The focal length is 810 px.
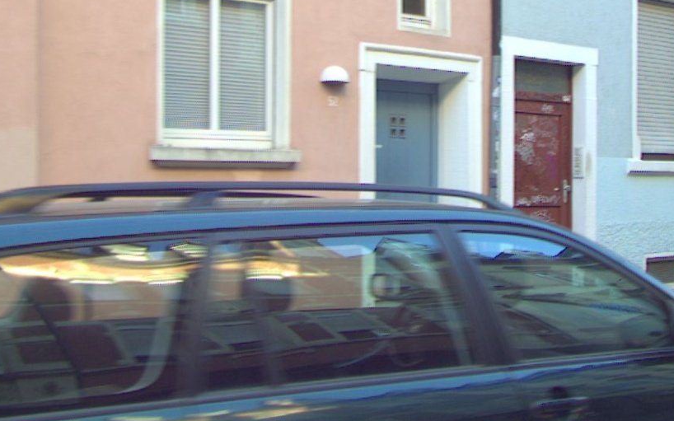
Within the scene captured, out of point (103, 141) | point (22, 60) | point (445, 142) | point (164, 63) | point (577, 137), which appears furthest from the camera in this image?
point (577, 137)

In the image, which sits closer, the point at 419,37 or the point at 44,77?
the point at 44,77

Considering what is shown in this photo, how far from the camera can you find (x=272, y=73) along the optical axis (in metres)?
6.98

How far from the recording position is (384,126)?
8.12 meters

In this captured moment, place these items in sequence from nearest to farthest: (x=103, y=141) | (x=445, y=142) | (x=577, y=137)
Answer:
(x=103, y=141) → (x=445, y=142) → (x=577, y=137)

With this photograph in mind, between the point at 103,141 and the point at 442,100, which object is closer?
the point at 103,141

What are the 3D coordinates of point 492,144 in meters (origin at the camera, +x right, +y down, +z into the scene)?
(1.60, -0.66, 8.41)

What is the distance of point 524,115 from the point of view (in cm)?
905

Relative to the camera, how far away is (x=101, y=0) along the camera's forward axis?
597cm

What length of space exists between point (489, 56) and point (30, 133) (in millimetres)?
4570

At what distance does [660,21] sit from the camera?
33.7 ft

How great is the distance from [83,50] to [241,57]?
1.53 meters

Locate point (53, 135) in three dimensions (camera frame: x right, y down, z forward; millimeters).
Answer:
(-2083, -526, 5839)

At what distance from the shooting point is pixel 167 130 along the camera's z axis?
655cm

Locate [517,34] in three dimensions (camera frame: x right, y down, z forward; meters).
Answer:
(1.89, -1.78, 8.51)

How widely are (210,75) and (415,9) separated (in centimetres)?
233

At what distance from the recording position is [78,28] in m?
5.91

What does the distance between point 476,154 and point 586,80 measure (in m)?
1.86

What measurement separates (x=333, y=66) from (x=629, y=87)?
14.4 feet

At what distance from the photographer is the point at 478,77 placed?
824 cm

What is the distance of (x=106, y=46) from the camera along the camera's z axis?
5.99m

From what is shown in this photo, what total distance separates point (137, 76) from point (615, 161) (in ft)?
19.3
